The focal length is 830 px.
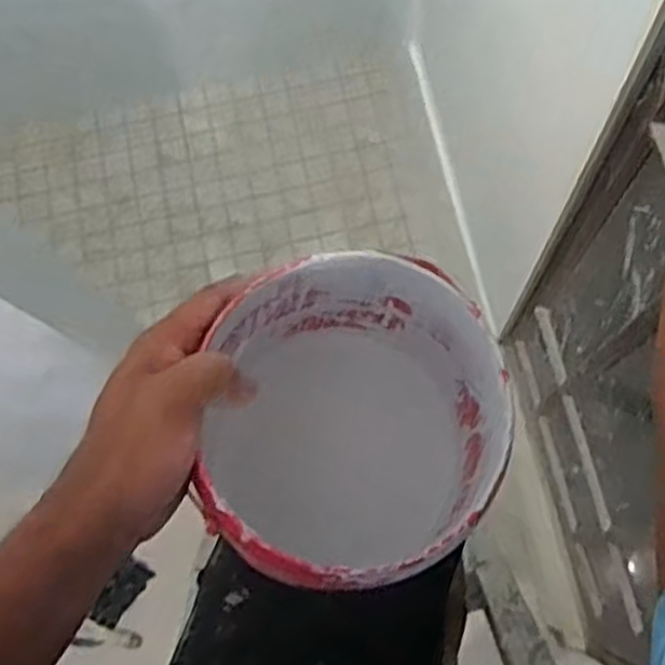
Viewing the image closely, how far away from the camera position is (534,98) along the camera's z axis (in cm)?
190.0

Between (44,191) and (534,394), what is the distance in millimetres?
1640

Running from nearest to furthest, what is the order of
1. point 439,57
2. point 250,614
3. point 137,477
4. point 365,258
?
1. point 137,477
2. point 365,258
3. point 250,614
4. point 439,57

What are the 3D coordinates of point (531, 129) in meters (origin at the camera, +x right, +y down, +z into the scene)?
(0.484, -0.495, 1.928)

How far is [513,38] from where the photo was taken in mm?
1865

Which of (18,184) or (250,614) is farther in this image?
(18,184)

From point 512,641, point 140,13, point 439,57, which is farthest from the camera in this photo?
point 140,13

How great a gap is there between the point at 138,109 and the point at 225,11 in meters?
0.407

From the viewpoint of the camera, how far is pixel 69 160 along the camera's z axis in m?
2.588

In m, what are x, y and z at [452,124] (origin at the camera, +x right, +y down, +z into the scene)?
(0.306, -0.530, 2.038)

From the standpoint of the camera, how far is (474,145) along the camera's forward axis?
2.020m

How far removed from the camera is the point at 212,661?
1.965 feet

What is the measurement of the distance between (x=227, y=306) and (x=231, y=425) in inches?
5.74

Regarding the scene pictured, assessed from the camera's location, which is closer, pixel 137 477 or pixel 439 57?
pixel 137 477

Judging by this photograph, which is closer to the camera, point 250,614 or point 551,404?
point 250,614

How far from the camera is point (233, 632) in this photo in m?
0.603

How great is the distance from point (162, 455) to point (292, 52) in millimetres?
2277

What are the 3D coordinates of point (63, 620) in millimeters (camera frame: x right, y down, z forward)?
(-127, 136, 440)

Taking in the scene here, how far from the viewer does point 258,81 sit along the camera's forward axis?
8.423ft

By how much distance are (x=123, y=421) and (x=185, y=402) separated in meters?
0.029

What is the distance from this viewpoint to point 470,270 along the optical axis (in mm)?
2219

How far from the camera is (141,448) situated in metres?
0.417

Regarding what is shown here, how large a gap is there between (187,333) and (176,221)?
2.257 metres
